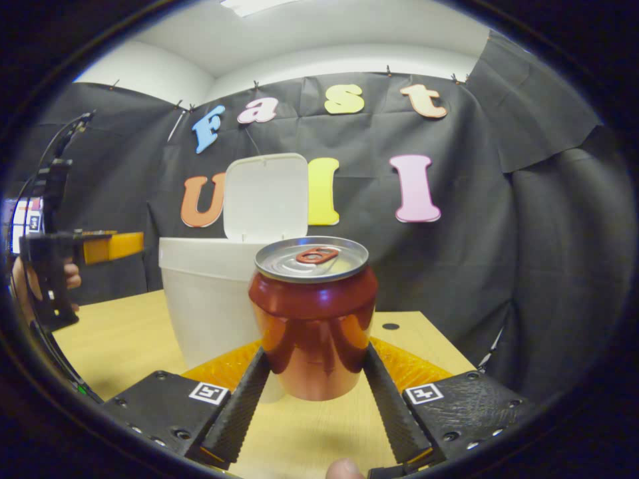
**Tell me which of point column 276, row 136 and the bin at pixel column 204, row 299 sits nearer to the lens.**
The bin at pixel column 204, row 299, by the look of it.

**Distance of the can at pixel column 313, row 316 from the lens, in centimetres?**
Depth: 7.8 cm.

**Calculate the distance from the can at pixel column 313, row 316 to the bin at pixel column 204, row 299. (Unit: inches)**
The distance is about 8.0 in.

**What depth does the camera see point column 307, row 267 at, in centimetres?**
8.9 cm.

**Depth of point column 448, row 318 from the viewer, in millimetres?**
Point column 448, row 318 sits about 670 mm away.

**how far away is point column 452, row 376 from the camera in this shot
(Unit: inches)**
About 2.5 in.

